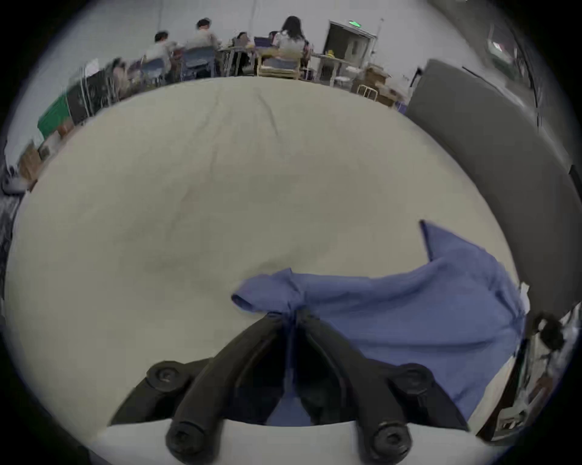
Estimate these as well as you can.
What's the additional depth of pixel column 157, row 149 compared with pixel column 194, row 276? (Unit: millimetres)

80 mm

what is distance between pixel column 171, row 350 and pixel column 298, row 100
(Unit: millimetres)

649 mm

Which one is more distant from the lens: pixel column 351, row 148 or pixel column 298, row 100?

Pixel column 298, row 100

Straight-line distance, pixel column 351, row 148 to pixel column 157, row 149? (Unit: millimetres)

364 mm

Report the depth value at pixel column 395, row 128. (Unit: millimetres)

536 mm

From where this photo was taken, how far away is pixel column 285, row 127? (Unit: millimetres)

303 mm

